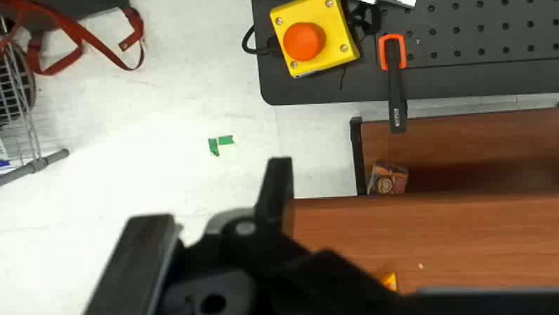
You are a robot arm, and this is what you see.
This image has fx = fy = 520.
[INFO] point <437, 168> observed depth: 4 feet
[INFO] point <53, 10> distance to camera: 4 feet
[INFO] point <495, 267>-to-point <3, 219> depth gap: 4 feet
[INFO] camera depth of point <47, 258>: 6 feet
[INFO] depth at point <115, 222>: 5 feet
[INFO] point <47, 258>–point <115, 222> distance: 1 foot
